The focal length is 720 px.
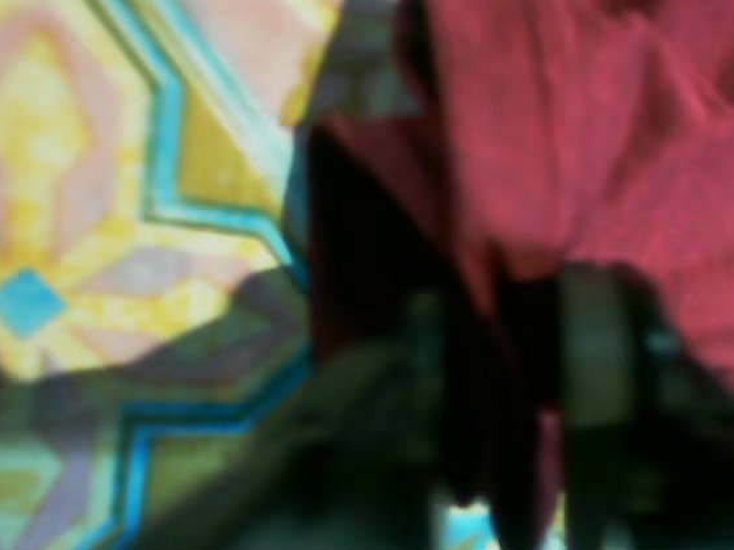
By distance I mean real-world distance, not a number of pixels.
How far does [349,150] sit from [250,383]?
0.04 meters

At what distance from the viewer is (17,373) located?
117 millimetres

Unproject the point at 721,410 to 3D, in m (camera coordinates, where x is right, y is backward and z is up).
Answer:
(0.041, -0.076, -0.015)

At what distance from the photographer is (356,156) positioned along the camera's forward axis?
0.12 metres

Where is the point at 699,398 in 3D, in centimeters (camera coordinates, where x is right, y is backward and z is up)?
(3.9, -7.8, -1.4)

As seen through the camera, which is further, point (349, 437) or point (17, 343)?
point (17, 343)

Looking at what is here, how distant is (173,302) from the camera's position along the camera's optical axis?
124 millimetres

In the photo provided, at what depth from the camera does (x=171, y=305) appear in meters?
0.12

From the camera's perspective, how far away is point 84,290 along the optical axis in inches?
4.69

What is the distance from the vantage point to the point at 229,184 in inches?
4.90

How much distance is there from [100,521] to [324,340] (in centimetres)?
4.5

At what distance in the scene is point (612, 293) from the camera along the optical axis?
9.4 cm

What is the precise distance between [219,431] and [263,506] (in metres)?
0.06

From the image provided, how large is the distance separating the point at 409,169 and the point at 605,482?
0.193ft

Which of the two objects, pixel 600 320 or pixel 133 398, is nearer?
pixel 600 320

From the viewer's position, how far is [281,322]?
12.8 cm

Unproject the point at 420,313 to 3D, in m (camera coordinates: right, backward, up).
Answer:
(0.008, -0.102, -0.005)

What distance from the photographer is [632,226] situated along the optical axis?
14.2 centimetres

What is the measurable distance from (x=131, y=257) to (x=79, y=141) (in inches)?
0.70

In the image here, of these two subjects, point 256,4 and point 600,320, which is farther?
point 256,4
